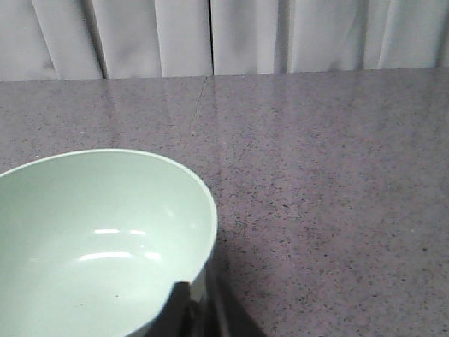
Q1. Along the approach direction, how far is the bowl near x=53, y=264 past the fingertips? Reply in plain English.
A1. Projected onto the approach axis, the distance from the fingertips to the bowl near x=53, y=264 comes to 21.5 cm.

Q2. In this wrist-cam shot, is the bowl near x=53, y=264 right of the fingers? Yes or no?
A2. no

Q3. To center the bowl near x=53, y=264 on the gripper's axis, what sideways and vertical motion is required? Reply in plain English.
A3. Aligning the claw with the bowl near x=53, y=264 in gripper coordinates takes 12.2 cm left and 10.9 cm down.

